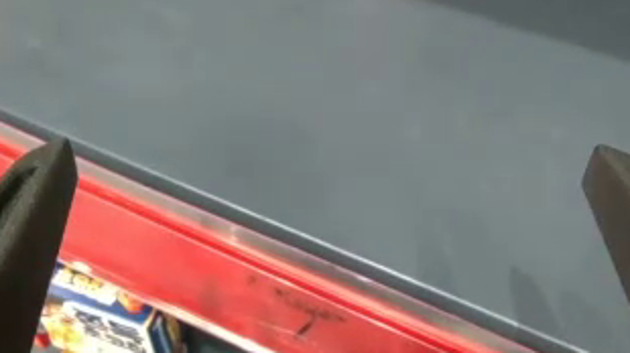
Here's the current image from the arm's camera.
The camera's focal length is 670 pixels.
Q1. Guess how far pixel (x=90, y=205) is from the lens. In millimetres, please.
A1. 235 mm

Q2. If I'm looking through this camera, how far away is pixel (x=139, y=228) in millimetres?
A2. 231 mm

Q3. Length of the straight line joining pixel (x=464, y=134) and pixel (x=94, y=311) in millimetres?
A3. 302 mm

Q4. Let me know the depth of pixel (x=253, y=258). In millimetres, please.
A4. 219 mm

